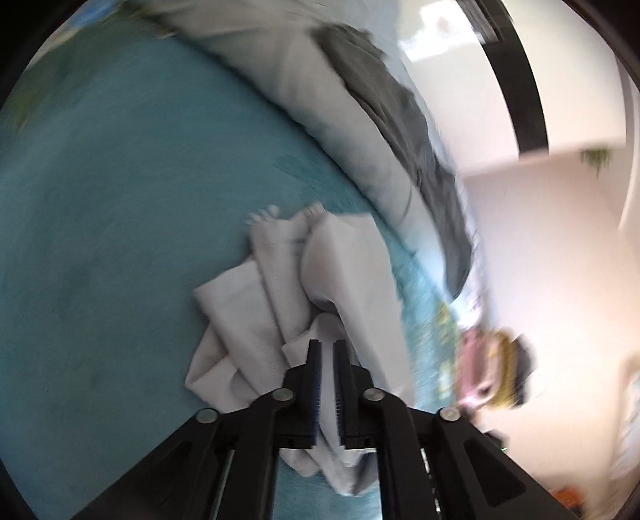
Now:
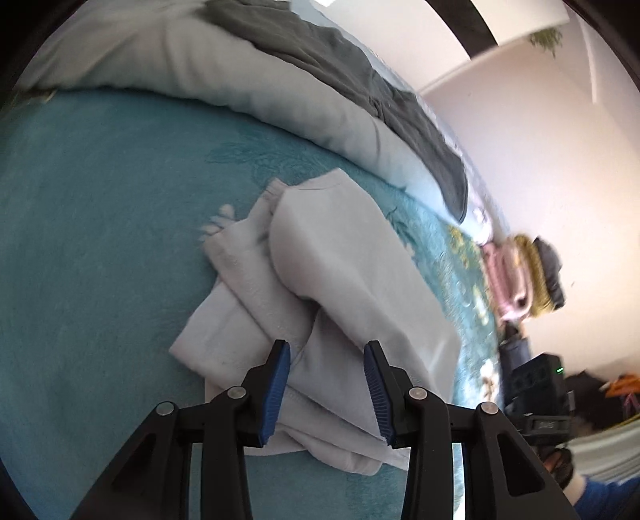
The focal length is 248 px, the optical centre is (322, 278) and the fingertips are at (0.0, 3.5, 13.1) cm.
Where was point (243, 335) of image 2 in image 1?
[255, 308]
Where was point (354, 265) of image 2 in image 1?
[358, 294]
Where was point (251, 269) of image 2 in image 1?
[281, 260]
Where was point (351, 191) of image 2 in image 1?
[373, 237]
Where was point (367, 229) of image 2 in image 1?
[375, 272]
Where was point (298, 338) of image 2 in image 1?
[298, 327]
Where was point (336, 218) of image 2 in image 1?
[358, 252]
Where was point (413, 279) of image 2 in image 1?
[396, 328]
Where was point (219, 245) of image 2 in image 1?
[264, 230]
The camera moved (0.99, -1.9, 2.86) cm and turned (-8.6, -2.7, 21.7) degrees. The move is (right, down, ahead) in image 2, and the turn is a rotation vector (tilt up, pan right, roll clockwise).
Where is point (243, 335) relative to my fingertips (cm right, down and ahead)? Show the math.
Match in image 1: (255, 308)
Lens distortion: small
Corrected for the turn = (255, 308) rotated by (8.6, 2.7, -21.7) degrees = (276, 291)
Shift in y = 291 − 335 = -44 px
Pixels from centre = 291 − 278 = 13 px
Depth = (focal length × move down − pixels from centre × move ahead) ÷ shift = (248 × (-1.9) − 13 × 2.86) ÷ (-44) = (-471.2 − 37.18) ÷ (-44) = -508.38 ÷ (-44) = 11.6 cm
Right of the camera ≈ -3.9 cm
Down from the camera ≈ 2.8 cm
From the fingertips = (right, down, depth) − fingertips = (-3.9, 2.8, 11.6) − (0.0, 3.5, 13.1) = (-3.9, -0.7, -1.5) cm
Is that point where the fingertips would close? maybe
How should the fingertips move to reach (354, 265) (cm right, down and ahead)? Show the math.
Match in image 1: (358, 294)
Lens distortion: small
Corrected for the turn = (358, 294) rotated by (8.6, 2.7, -21.7) degrees = (366, 241)
Shift in y = 241 − 265 = -24 px
Pixels from centre = 241 − 278 = -37 px
Depth = (focal length × move down − pixels from centre × move ahead) ÷ shift = (248 × (-1.9) − (-37) × 2.86) ÷ (-24) = (-471.2 − (-105.82)) ÷ (-24) = -365.38 ÷ (-24) = 15.2 cm
Right of the camera = (x − centre x) × depth ÷ focal length = (354 − 322) × 15.2 ÷ 248 = 2.0 cm
Down from the camera = (y − centre y) × depth ÷ focal length = (265 − 278) × 15.2 ÷ 248 = -0.8 cm
From the fingertips = (right, down, depth) − fingertips = (2.0, -0.8, 15.2) − (0.0, 3.5, 13.1) = (2.0, -4.3, 2.1) cm
Is that point where the fingertips would close? no
